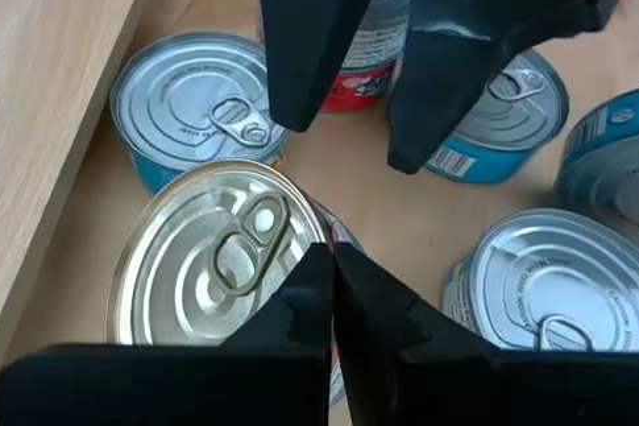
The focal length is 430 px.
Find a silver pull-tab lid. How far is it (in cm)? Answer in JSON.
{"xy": [260, 223], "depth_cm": 12.9}
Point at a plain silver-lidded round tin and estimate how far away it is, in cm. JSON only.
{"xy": [567, 292], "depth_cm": 16.8}
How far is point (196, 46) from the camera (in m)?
0.215
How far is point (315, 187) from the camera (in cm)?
21.6
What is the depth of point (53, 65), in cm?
18.5
